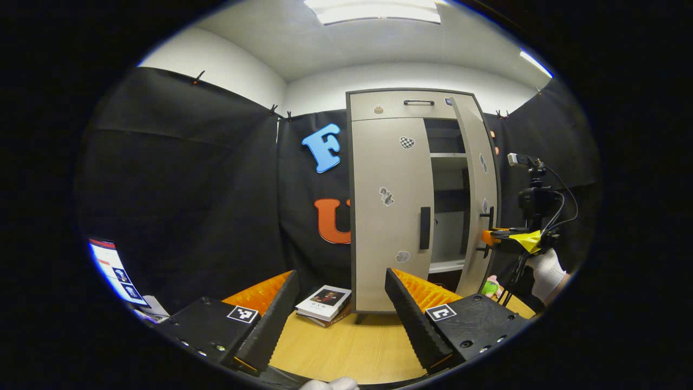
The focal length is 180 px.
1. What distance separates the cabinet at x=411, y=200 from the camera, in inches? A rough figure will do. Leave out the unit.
20
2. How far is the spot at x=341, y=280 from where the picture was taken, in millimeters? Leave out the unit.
1099
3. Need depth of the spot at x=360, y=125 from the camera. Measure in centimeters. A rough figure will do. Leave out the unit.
55
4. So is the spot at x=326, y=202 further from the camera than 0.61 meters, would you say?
yes
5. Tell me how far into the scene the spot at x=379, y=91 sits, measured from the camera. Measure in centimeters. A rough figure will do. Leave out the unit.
54
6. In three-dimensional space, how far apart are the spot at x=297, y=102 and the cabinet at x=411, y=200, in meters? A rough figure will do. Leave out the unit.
1.65
